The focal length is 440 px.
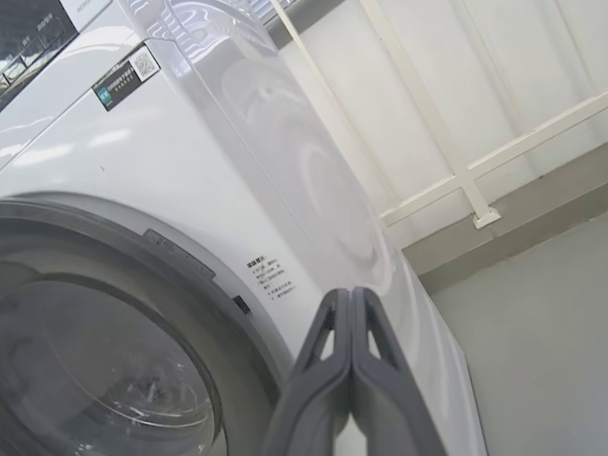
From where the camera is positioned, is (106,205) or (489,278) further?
(489,278)

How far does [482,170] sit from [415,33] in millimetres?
395

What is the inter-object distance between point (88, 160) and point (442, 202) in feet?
3.415

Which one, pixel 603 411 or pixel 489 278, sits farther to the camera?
pixel 489 278

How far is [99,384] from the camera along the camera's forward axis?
0.573 meters

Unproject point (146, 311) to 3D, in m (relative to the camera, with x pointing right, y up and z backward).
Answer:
(-0.149, -0.080, -0.434)

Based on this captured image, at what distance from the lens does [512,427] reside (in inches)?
26.59

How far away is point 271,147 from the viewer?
494 millimetres

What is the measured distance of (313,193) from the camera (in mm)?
542

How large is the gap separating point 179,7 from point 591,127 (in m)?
1.149

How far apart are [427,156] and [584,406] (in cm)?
74.5

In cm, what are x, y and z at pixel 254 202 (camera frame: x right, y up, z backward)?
(-4.3, 2.2, -39.8)

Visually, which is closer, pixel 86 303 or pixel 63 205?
pixel 63 205

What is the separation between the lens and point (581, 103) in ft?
3.430

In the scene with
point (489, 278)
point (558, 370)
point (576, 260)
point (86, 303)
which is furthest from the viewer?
point (489, 278)

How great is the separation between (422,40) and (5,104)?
3.237ft

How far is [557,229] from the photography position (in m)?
1.062

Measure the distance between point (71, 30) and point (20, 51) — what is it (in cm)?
5.7

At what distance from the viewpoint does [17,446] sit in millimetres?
568

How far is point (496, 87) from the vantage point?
3.689ft

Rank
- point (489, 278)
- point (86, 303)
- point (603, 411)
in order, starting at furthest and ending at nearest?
point (489, 278)
point (603, 411)
point (86, 303)

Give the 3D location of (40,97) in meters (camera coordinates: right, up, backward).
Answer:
(-0.232, 0.115, -0.407)

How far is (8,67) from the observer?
40.7 cm
